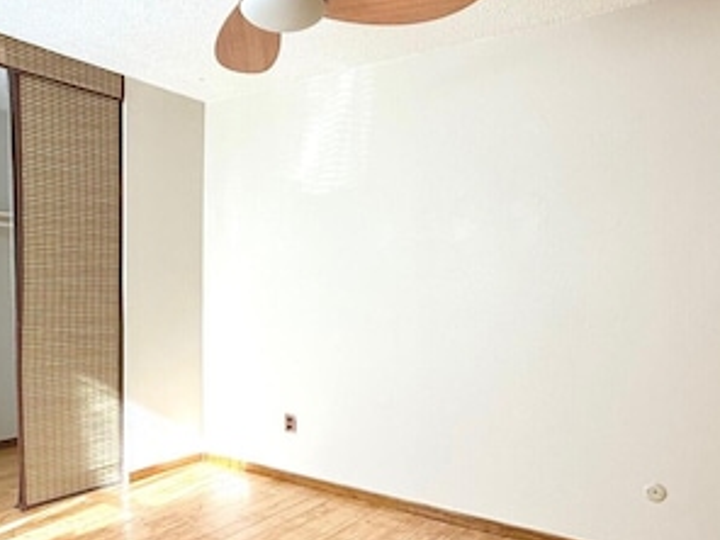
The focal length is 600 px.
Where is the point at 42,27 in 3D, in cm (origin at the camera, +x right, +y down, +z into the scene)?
(-154, -114, 287)

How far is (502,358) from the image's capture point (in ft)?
10.1

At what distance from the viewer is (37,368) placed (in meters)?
3.01

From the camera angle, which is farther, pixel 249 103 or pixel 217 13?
pixel 249 103

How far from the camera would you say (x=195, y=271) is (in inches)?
159

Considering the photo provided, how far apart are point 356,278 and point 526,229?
958 millimetres

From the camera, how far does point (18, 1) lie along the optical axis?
2596 millimetres

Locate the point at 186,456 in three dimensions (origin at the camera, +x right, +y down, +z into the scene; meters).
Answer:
(-1.23, 1.30, 3.92)

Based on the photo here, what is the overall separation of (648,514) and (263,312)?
2.33 metres

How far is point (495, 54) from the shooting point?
3.19 meters

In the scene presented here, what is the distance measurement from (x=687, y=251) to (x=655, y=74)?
30.0 inches

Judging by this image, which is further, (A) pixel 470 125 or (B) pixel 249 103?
(B) pixel 249 103

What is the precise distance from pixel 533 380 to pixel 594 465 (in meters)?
0.47

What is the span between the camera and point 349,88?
358 centimetres

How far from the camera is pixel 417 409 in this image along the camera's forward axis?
10.8 ft

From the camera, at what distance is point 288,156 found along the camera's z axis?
377 centimetres

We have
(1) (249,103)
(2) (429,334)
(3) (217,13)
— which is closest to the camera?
(3) (217,13)

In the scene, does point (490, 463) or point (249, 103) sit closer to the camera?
point (490, 463)

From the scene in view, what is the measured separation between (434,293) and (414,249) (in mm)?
261

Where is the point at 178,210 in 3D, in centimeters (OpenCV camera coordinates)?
(-122, -38, 390)

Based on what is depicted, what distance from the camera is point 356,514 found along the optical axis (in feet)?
10.5

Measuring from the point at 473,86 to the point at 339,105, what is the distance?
779 millimetres

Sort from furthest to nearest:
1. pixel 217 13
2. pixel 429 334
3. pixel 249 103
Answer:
1. pixel 249 103
2. pixel 429 334
3. pixel 217 13
